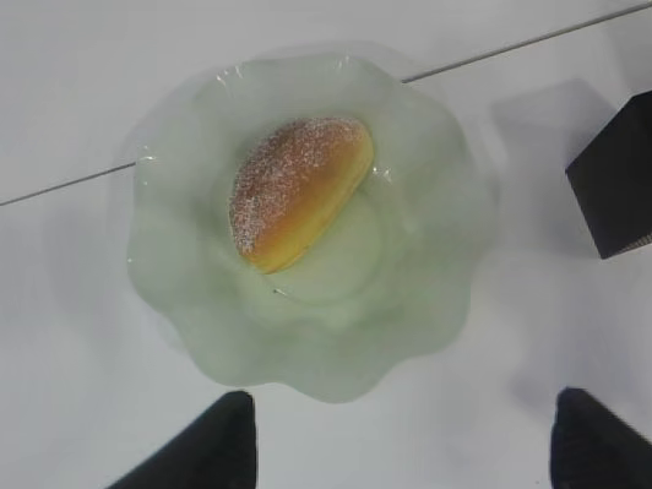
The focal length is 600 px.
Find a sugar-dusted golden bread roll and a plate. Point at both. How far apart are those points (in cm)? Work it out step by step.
Sugar-dusted golden bread roll: at (303, 172), depth ≈ 35.8 cm
Plate: at (376, 297), depth ≈ 40.9 cm
Offset in the image plane ≈ 8.7 cm
Depth offset = 40.9 - 35.8 = 5.1 cm
Total distance = √(offset in the image plane² + depth offset²) = √(8.7² + 5.1²) = 10.1 cm
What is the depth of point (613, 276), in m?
0.426
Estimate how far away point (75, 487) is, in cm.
37.6
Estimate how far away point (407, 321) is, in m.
0.385
